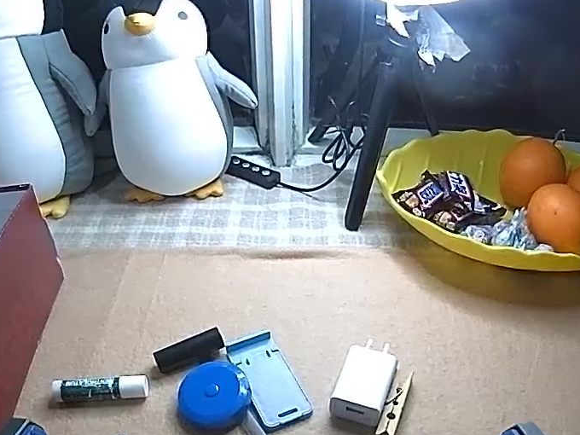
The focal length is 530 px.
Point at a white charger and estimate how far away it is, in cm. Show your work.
Position in the image: (360, 393)
Edge pixels: (350, 421), (378, 349)
Apparent span = sqrt((378 - 350)^2 + (421 - 349)^2) = 77 px
Actual span: about 5.3 cm
Distance from the camera = focal length * actual span / apparent span = 530 * 5.3 / 77 = 36.5 cm
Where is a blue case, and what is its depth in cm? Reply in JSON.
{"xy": [279, 401], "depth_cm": 35.2}
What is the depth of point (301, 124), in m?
0.577
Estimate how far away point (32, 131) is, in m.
0.483
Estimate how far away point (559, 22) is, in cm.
49.5
